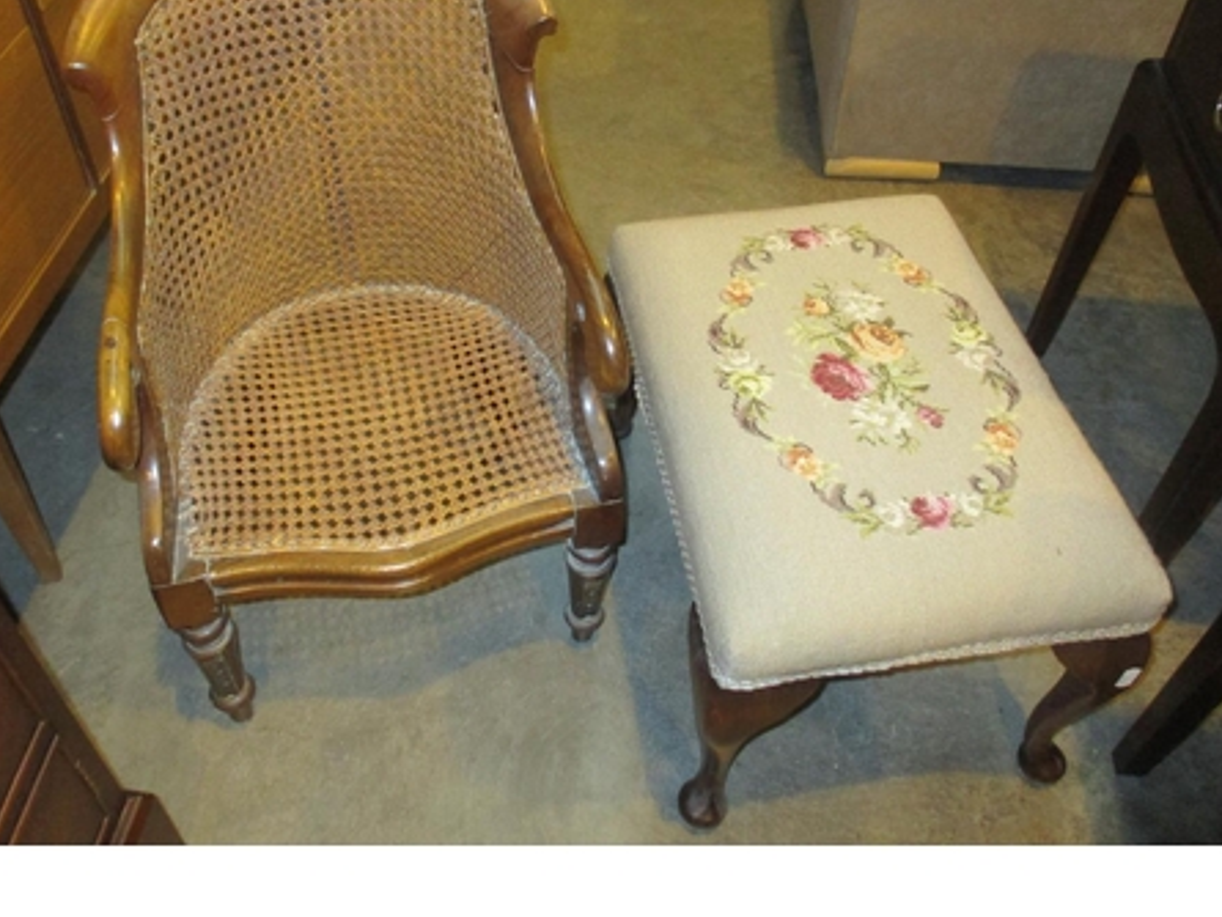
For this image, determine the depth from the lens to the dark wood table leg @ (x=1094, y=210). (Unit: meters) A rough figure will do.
About 1.8 m.
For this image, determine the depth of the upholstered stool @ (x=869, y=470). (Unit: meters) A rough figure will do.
About 1.4 m.
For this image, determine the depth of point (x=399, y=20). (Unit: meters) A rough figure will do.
About 1.4 m.
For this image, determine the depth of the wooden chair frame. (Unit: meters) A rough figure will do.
About 1.4 m.
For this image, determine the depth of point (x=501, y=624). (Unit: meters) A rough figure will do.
About 1.7 m.
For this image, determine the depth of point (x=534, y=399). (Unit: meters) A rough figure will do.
About 1.5 m.
